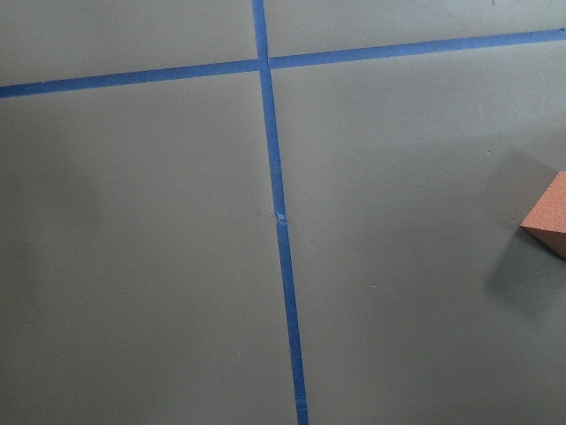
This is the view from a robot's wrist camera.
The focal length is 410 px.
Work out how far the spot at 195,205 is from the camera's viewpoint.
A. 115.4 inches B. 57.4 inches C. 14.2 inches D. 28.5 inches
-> C
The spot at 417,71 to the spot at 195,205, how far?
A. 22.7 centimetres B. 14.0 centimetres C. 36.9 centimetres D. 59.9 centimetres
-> A
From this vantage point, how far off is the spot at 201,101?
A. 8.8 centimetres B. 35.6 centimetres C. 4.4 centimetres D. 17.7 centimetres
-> B
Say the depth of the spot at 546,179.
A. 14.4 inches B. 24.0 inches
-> A
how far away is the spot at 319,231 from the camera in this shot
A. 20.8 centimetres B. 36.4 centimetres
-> B
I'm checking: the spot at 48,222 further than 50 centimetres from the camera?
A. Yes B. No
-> B
